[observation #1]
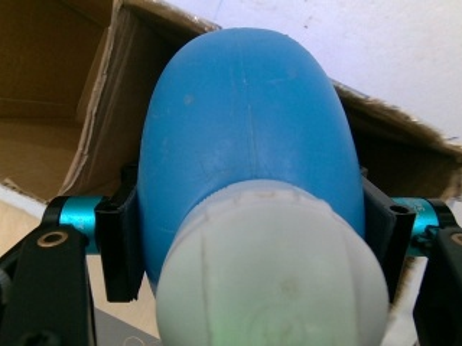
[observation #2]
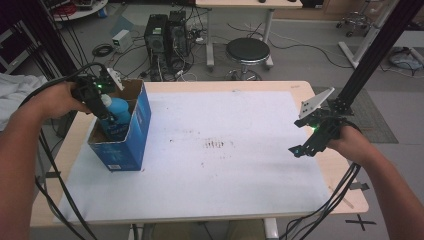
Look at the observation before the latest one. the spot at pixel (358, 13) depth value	26.4 centimetres
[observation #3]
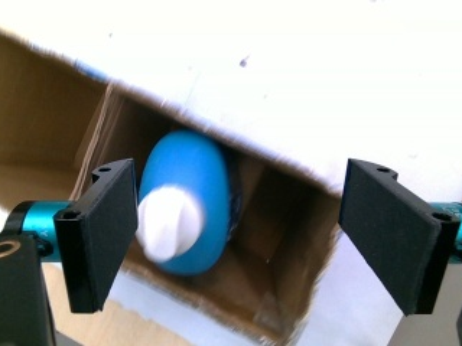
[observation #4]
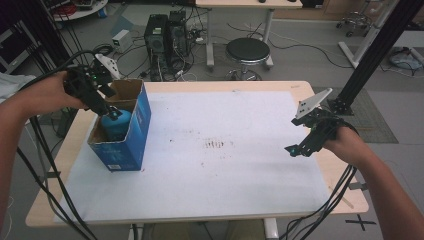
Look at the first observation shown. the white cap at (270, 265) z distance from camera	5.4 centimetres
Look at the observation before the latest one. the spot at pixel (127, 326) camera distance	35.1 centimetres
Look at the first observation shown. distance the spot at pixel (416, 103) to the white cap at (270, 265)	27.4 centimetres
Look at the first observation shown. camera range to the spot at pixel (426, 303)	7.5 centimetres
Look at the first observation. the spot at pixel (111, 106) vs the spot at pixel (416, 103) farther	The spot at pixel (416, 103)
